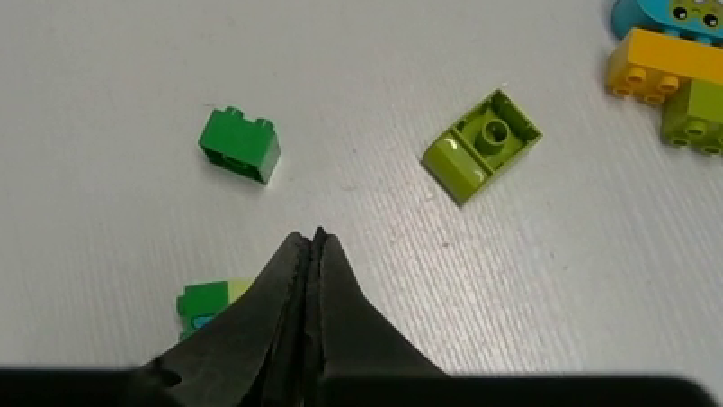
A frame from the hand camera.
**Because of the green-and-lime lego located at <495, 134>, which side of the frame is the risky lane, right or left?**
Right.

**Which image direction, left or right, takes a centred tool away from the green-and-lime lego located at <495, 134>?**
Left.

